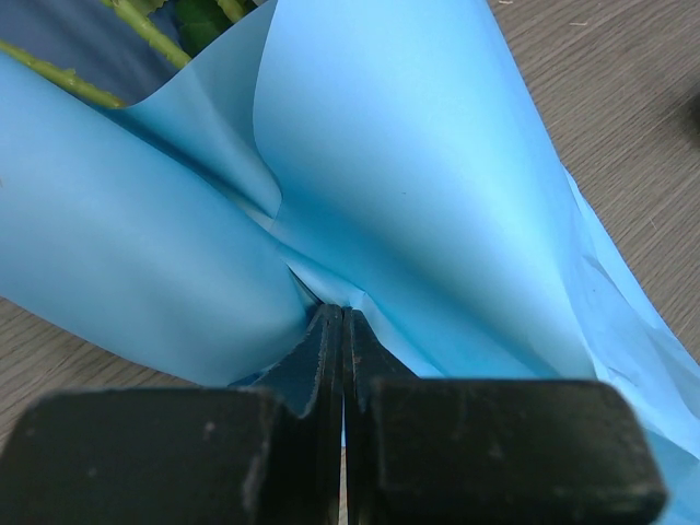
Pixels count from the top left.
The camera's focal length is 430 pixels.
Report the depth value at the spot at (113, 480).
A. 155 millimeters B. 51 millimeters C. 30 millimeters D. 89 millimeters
C. 30 millimeters

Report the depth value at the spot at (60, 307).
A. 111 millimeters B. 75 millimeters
A. 111 millimeters

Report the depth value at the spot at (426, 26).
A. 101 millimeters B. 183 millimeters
A. 101 millimeters

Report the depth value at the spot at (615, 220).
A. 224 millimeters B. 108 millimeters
A. 224 millimeters

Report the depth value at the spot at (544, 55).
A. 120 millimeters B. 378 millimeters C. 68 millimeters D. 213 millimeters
D. 213 millimeters

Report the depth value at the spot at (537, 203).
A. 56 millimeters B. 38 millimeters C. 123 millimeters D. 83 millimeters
C. 123 millimeters

